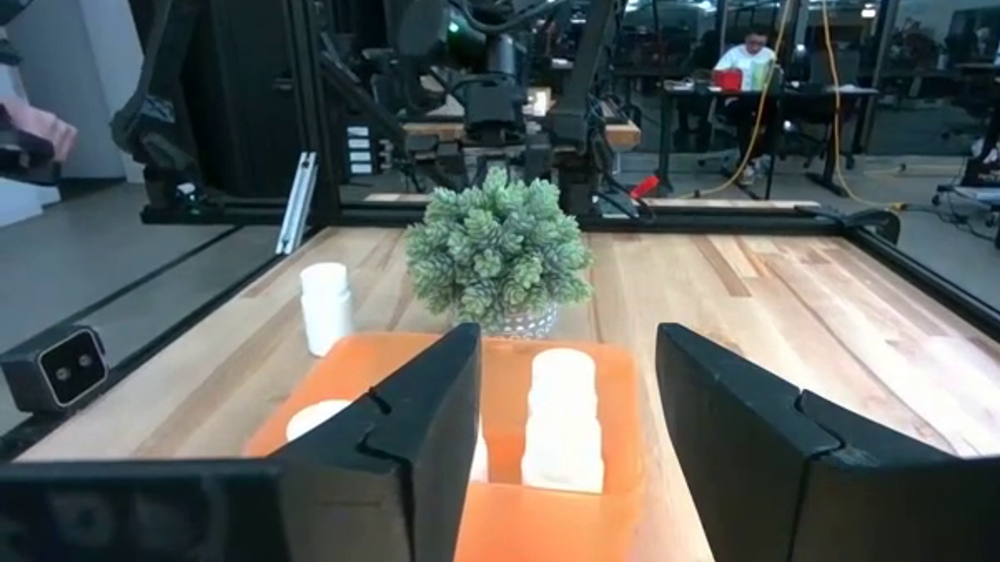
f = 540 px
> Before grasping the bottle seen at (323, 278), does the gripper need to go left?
yes
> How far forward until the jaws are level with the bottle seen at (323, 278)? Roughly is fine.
31 cm
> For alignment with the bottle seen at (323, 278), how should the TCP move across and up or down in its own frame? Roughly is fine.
18 cm left; 11 cm down
